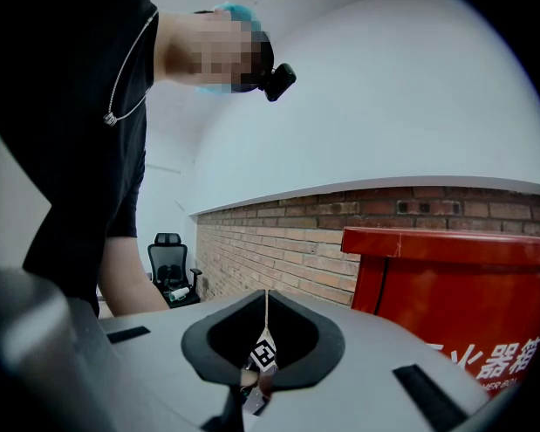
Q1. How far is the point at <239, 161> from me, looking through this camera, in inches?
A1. approximately 33.1 in

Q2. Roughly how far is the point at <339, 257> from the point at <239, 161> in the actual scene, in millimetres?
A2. approximately 797 mm

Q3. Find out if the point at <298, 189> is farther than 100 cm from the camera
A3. no

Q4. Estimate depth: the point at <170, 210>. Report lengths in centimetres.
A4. approximately 177.6 cm

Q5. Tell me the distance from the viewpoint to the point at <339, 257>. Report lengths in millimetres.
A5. approximately 466 mm

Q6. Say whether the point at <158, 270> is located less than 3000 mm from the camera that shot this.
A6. yes

